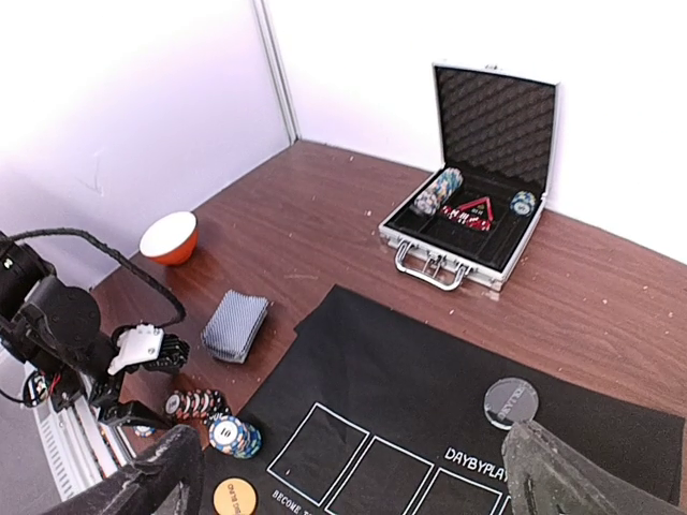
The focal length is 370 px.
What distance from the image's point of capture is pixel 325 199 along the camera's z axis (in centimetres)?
69.4

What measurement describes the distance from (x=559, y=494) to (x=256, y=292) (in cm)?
51.1

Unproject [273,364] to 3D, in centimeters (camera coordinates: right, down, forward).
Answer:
(-9.5, 14.0, 44.4)

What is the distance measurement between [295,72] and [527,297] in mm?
722

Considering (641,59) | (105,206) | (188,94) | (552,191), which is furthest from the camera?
(188,94)

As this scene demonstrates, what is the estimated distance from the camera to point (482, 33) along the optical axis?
47.4 cm

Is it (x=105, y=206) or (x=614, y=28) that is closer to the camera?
(x=614, y=28)

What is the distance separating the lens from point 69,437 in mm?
376

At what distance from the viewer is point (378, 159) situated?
778 mm

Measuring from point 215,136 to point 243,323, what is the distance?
0.535m

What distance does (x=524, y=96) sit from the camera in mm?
449

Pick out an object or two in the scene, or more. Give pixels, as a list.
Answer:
- red-and-white round bowl (170, 237)

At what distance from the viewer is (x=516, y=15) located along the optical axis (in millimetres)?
418

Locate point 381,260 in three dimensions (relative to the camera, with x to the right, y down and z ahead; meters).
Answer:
(0.050, 0.009, 0.550)

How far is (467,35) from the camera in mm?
493

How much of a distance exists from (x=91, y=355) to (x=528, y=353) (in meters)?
0.497

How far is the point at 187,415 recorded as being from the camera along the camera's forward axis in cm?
38.9

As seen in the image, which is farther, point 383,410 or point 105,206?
point 105,206
